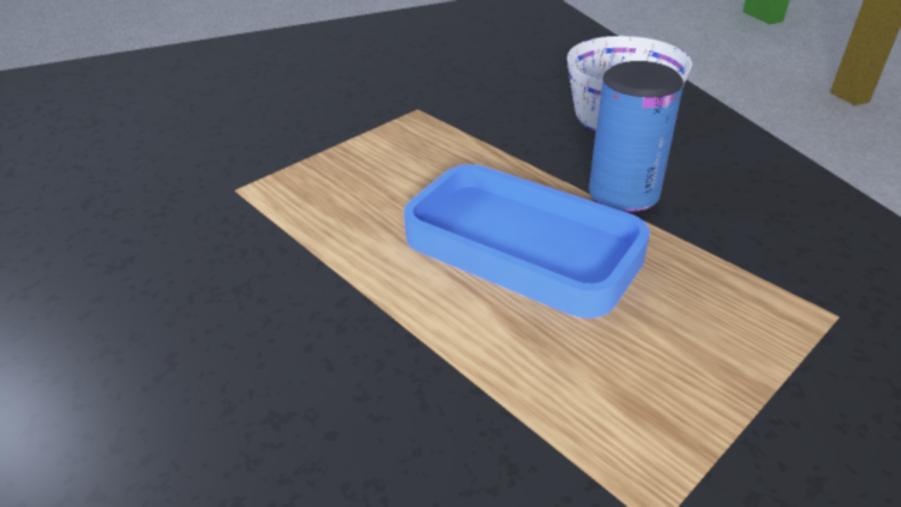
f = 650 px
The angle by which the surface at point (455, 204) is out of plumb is 90°.
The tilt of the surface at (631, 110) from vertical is 0°.
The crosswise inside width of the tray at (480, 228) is 9.4 cm.
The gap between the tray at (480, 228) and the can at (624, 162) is 3.1 cm.
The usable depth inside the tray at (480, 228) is 2.1 cm.
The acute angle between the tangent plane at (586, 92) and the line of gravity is 13°.
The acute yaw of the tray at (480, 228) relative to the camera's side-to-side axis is 34°.
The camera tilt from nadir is 51°.
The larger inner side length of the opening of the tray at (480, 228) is 18.1 cm.
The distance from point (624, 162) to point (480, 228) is 13.7 cm.
